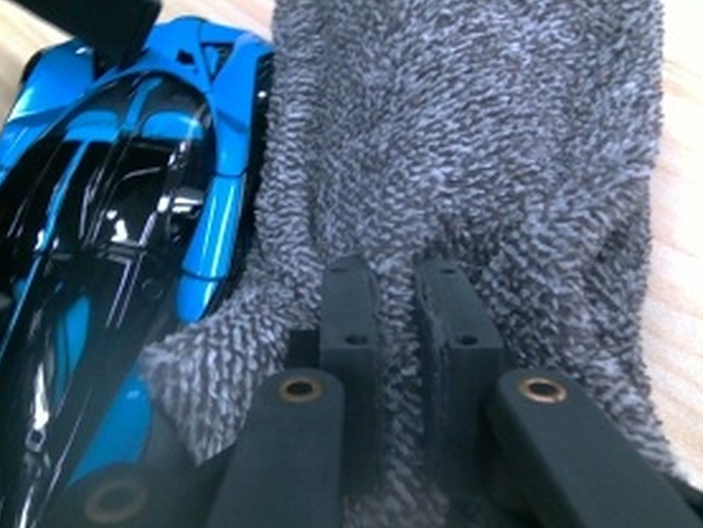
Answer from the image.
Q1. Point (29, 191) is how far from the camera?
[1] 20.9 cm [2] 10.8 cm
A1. [2] 10.8 cm

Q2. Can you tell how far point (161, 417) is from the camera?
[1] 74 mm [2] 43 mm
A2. [1] 74 mm

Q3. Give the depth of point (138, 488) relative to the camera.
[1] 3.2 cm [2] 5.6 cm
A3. [2] 5.6 cm

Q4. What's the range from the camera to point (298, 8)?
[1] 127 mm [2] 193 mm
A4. [1] 127 mm

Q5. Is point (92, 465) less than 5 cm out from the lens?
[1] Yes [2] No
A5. [2] No

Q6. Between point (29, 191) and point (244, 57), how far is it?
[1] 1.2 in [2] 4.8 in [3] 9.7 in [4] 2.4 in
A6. [4] 2.4 in

